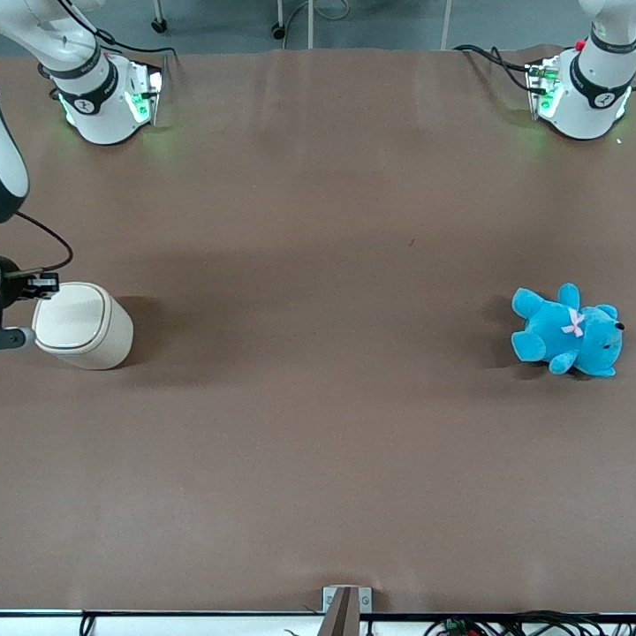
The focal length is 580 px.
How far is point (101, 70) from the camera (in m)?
1.146
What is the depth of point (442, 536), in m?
0.995
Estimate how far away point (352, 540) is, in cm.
99.7
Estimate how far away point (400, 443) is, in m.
1.058
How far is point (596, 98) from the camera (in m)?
1.167
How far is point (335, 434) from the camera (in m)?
1.064
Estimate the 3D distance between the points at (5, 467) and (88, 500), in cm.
17.1
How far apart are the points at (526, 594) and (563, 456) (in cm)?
24.2
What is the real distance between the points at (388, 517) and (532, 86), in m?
0.988
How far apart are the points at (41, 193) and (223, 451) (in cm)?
69.3
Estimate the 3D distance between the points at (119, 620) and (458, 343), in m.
0.766
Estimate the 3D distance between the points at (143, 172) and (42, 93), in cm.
33.2
